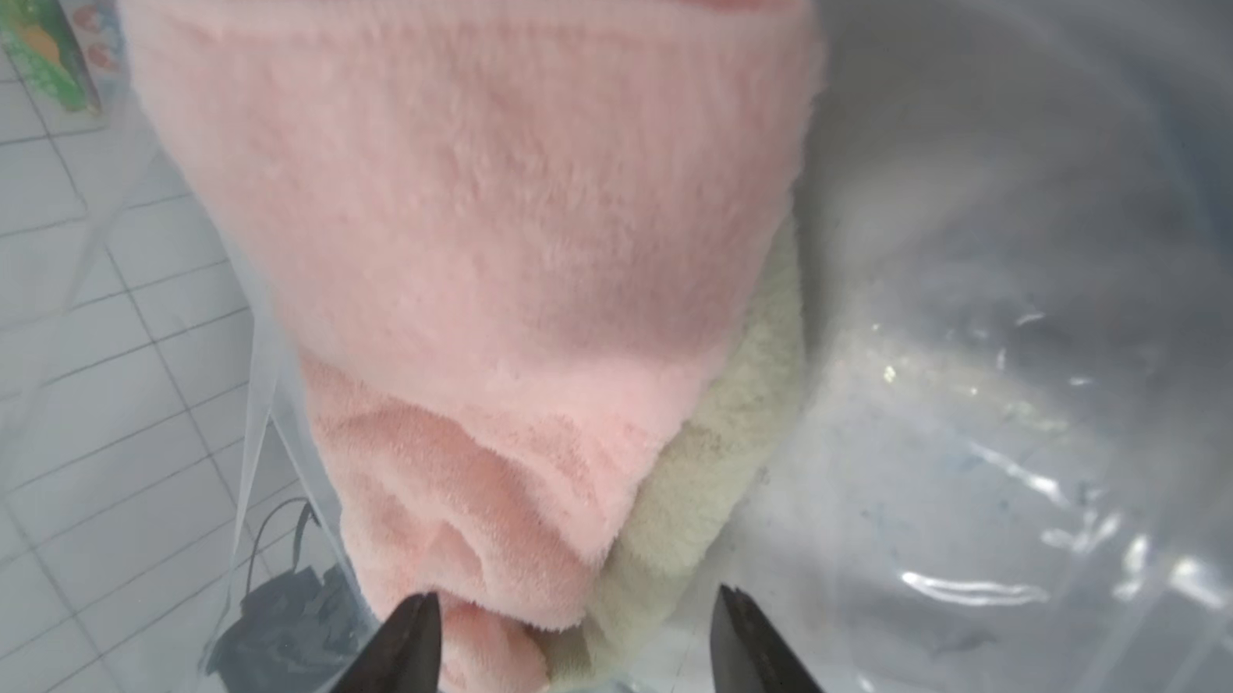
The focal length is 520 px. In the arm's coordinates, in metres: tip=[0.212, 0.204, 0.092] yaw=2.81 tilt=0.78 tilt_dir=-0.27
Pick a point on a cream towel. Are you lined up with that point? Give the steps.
Cream towel: pixel (727, 454)
Going straight down, the gripper lands at: (734, 467)
Error right in the picture ≈ -0.002 m
Error up in the picture ≈ 0.003 m
Picture right, in the arm's axes = (cos(yaw), sin(yaw)) = (cos(2.81), sin(2.81)) = (-0.946, 0.326)
Picture up, in the arm's axes = (-sin(yaw), cos(yaw)) = (-0.326, -0.946)
Move = error right * picture right + error up * picture up = -0.002 * (-0.946, 0.326) + 0.003 * (-0.326, -0.946) = (0.001, -0.003) m
Target = tip + move = (0.212, 0.204) + (0.001, -0.003) = (0.213, 0.201) m
Length of the move = sqrt(0.001^2 + (-0.003)^2) = 0.003 m
Lined up (within 0.02 m)? 0.003 < 0.02, so yes
